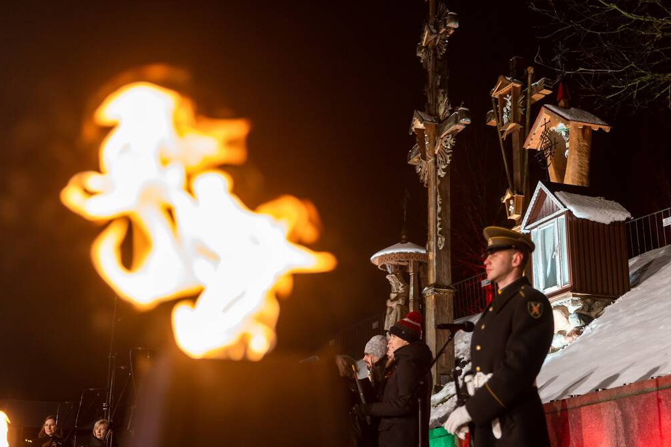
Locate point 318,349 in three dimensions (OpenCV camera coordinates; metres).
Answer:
(-0.12, 0.93, 5.35)

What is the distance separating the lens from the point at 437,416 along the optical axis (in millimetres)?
10907

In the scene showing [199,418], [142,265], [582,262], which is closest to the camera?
[199,418]

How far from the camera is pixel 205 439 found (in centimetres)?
379

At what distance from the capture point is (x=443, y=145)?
13521mm

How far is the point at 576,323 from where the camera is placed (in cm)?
1155

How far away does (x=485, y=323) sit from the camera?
13.7ft

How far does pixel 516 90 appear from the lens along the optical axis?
14474 millimetres

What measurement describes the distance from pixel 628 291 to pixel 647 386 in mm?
6925

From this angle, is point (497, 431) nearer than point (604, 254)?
Yes

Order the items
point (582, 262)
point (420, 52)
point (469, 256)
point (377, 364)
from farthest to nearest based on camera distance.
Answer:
point (469, 256)
point (420, 52)
point (582, 262)
point (377, 364)

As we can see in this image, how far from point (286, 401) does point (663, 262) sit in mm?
10555

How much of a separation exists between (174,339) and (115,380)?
4.82 metres

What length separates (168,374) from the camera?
377 cm

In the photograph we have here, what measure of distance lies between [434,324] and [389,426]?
6964mm

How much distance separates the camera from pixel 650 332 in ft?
28.5

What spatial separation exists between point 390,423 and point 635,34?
411 inches

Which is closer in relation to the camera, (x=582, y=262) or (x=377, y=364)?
(x=377, y=364)

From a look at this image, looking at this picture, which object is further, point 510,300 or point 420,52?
point 420,52

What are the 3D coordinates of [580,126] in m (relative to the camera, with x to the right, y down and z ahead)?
(5.02, -1.99, 14.69)

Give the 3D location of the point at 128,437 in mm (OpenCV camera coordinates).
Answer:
(-1260, 1303, 4397)

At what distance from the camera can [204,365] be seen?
3.91 m

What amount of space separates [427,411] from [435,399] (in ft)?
21.4
